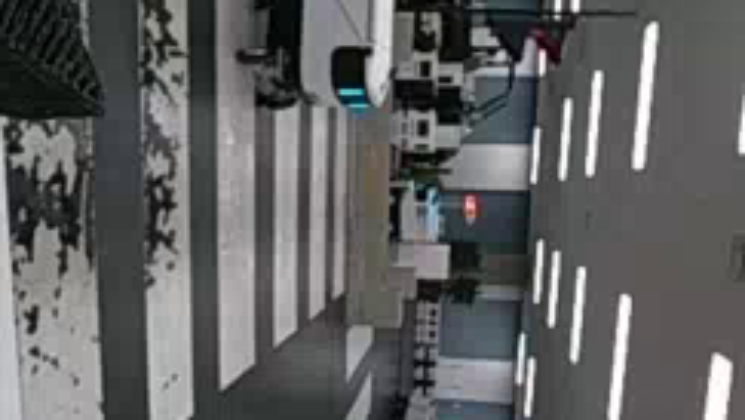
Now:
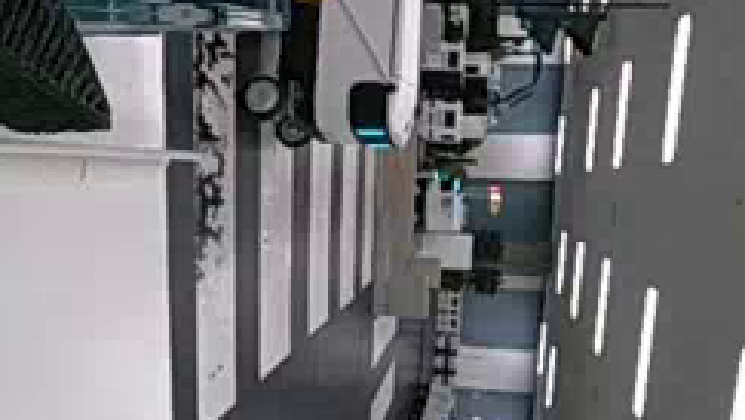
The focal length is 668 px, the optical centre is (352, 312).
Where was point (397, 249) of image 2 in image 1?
[371, 257]
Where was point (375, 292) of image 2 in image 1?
[348, 302]
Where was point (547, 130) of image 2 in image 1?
[522, 140]
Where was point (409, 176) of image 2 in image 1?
[383, 183]
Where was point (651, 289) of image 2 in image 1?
[624, 296]
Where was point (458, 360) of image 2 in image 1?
[437, 371]
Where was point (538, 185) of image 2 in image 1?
[513, 195]
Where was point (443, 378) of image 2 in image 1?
[422, 390]
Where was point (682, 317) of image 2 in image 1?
[655, 323]
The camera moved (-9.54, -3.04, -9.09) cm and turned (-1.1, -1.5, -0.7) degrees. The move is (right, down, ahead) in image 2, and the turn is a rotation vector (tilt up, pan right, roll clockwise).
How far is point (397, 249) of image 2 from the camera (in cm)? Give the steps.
Same point in image 1: (371, 257)
Lens distortion: small
Corrected for the turn = (371, 257) rotated by (1.1, 1.5, 0.7) degrees = (389, 244)
Shift in x = 389 - 397 = -8 px, too small to triangulate
Depth ~ 742.1 cm
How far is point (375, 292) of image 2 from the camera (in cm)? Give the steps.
Same point in image 1: (348, 302)
Lens distortion: small
Corrected for the turn = (348, 302) rotated by (1.1, 1.5, 0.7) degrees = (366, 289)
Shift in x = 366 - 375 = -9 px, too small to triangulate
Depth ~ 683.9 cm
